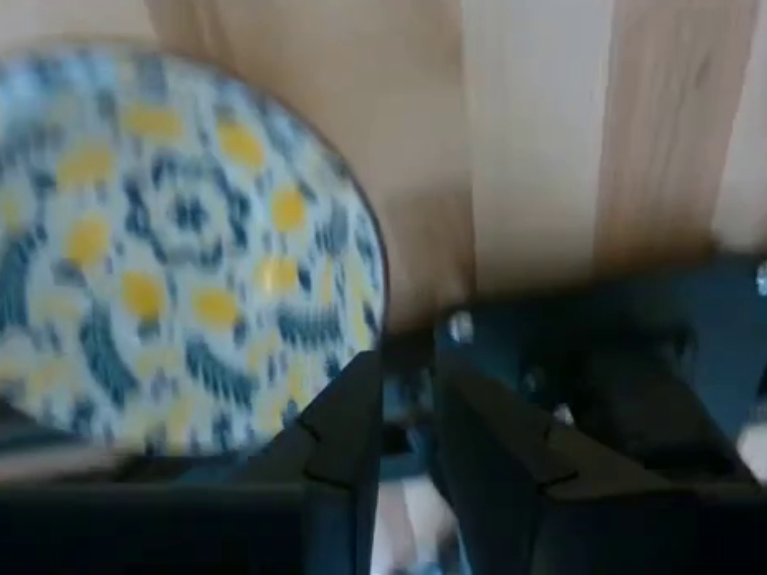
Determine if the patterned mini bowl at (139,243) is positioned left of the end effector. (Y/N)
Y.
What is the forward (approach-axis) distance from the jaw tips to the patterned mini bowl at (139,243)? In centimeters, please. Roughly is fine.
7
